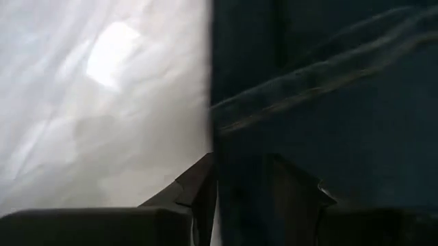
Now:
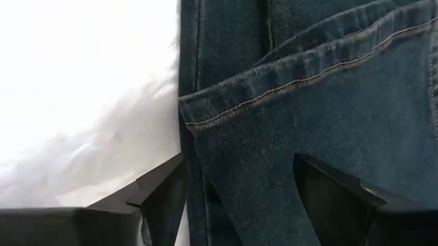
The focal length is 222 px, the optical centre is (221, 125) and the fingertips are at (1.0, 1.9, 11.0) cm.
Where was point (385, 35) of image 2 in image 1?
[405, 40]
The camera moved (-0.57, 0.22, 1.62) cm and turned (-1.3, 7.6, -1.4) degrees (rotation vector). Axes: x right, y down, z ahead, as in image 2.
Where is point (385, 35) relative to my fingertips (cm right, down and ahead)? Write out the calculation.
Match in image 1: (405, 40)
Lens distortion: small
With the camera's turn undone = (405, 40) rotated by (1.3, -7.6, 1.4) degrees = (363, 46)
Parallax in x = 363 - 385 = -22 px
Pixels from centre = 363 - 221 = 142 px
Depth = (focal length * move right - pixels from centre * move ahead) / parallax = (222 * (-0.57) - 142 * 1.62) / (-22) = (-126.54 - 230.04) / (-22) = -356.58 / (-22) = 16.2 cm
Right of the camera ~ 12.2 cm
Down from the camera ~ -6.7 cm
Offset = (right, down, depth) - fingertips = (12.2, -6.7, 16.2) - (1.0, 1.9, 11.0) = (11.2, -8.6, 5.2) cm
Between the fingers? no
